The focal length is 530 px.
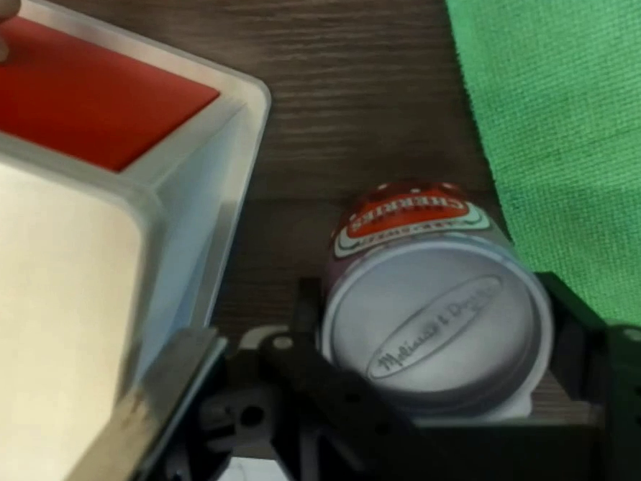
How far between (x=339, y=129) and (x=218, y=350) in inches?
4.09

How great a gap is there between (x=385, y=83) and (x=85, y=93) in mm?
94

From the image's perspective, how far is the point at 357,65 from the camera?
0.180m

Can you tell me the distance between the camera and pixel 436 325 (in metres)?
0.138

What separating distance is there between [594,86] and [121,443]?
0.165m

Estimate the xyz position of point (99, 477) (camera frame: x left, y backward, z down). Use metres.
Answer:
(0.034, -0.082, 0.036)

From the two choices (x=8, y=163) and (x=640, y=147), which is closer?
(x=8, y=163)

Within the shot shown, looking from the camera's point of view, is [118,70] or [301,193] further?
[301,193]

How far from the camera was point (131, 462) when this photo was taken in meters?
0.085

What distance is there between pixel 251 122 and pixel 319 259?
0.062 meters

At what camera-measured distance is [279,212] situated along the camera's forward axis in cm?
21.1

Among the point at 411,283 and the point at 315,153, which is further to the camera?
the point at 315,153

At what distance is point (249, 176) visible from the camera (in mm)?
202

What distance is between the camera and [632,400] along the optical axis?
0.294 ft

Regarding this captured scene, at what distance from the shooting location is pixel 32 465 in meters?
0.139

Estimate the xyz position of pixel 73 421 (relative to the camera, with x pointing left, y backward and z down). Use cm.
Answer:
(5.9, -12.9, 4.4)

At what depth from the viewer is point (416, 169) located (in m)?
0.193
